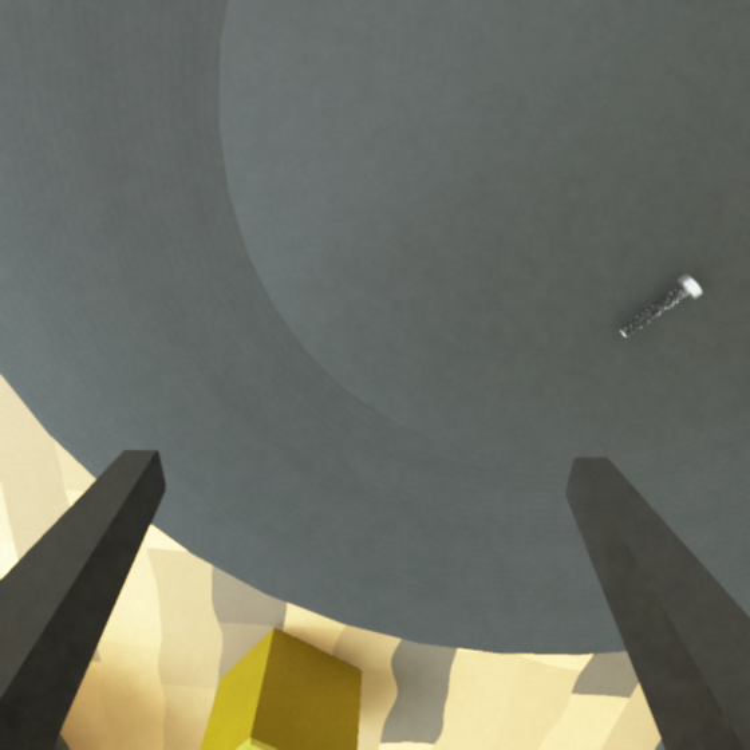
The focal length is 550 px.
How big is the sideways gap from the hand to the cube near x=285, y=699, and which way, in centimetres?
Left 2.6 cm.
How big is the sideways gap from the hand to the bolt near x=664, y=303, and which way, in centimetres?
Right 6.5 cm.
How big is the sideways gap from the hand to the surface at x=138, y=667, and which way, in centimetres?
Left 8.6 cm.
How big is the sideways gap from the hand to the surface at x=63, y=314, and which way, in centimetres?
Left 6.4 cm.
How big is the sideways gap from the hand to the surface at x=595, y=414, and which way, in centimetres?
Right 5.7 cm.
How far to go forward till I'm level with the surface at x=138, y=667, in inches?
~1.9 in.
